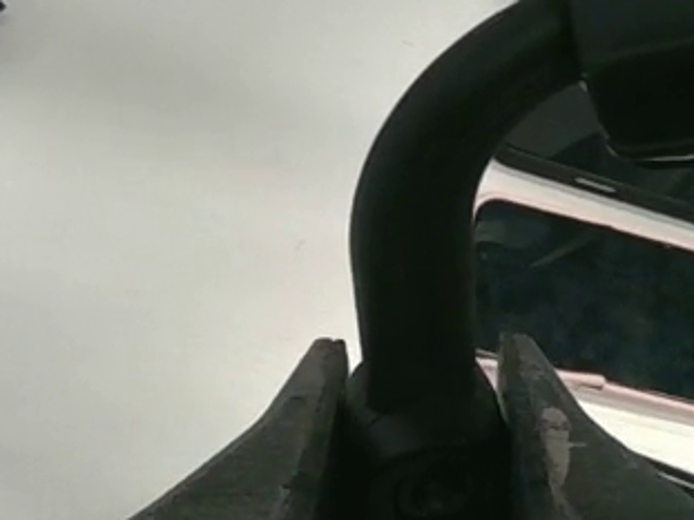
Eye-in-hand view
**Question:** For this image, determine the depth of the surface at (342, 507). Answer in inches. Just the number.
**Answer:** 4.4

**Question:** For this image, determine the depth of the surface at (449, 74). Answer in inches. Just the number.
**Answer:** 4.0

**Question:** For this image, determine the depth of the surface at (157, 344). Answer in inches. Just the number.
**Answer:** 14.6

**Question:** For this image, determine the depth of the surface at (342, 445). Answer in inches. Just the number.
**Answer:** 4.4

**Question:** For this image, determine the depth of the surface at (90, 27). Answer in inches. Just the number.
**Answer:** 16.2

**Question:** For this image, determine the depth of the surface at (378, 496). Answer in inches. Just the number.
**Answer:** 4.5

